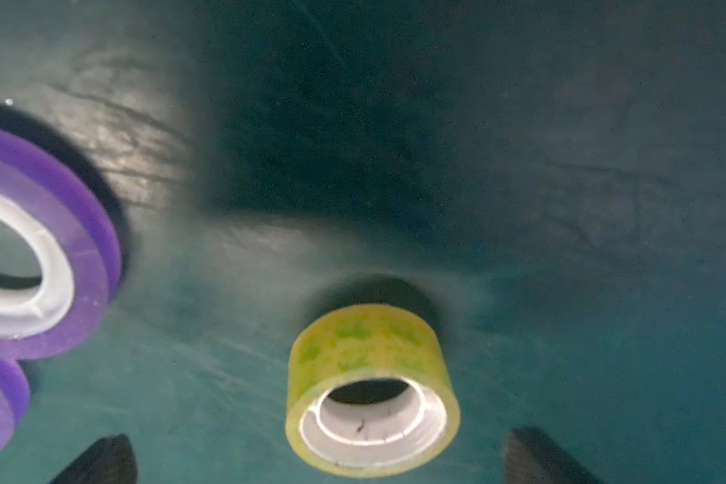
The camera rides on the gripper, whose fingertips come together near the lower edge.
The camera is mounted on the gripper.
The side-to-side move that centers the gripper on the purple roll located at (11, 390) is 8.1 cm left.
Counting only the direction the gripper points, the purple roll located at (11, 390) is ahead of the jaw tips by 2.1 cm.
